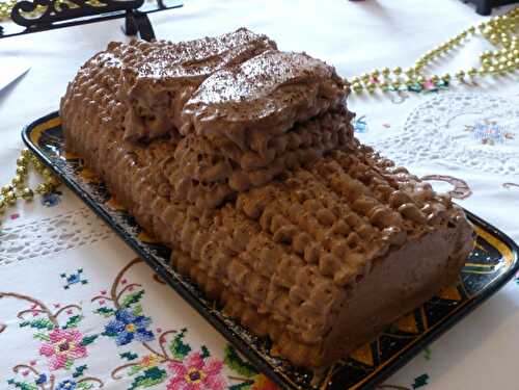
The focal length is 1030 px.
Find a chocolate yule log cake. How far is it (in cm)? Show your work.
Pixel: (263, 188)
Edge pixels: (88, 60), (425, 301)
Span in pixels = √((425 − 88)² + (301 − 60)²) = 414 px
Actual span ≈ 25.0 cm
Depth = focal length × actual span ÷ span in pixels = 1030 × 25.0 ÷ 414 = 62.2 cm
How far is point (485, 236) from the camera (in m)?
0.678
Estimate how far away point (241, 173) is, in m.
0.617
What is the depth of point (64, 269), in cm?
69.8
